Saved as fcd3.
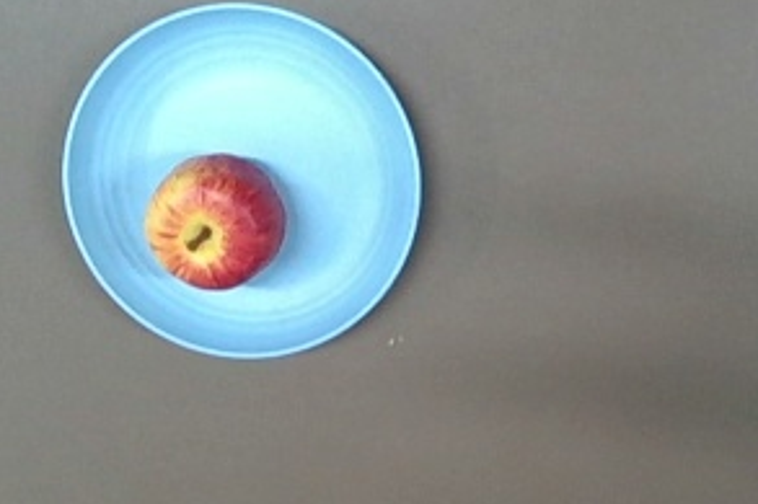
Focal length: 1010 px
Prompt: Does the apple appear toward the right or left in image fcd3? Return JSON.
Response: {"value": "left"}

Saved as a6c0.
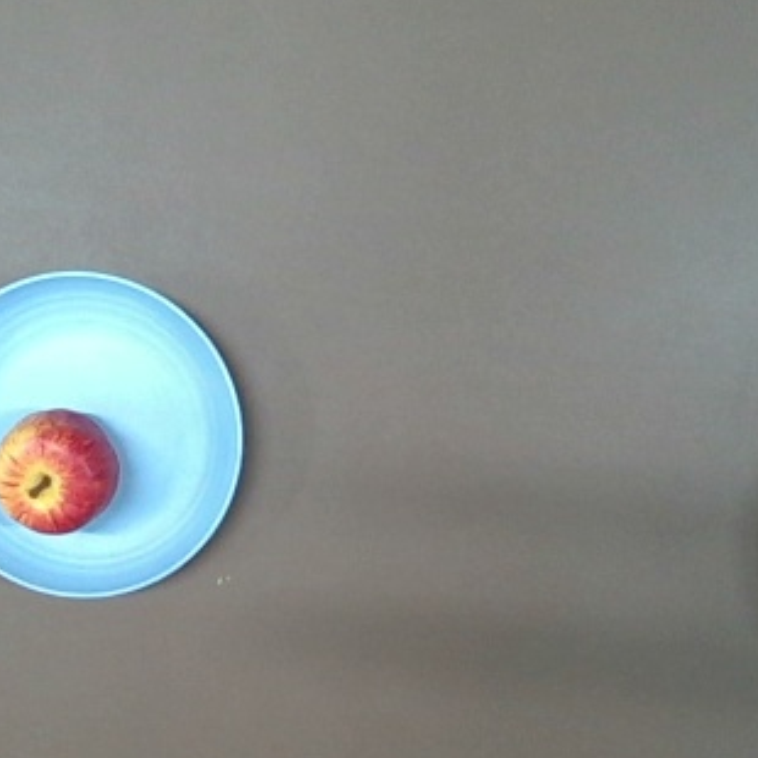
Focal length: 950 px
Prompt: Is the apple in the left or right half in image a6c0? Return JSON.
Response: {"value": "left"}

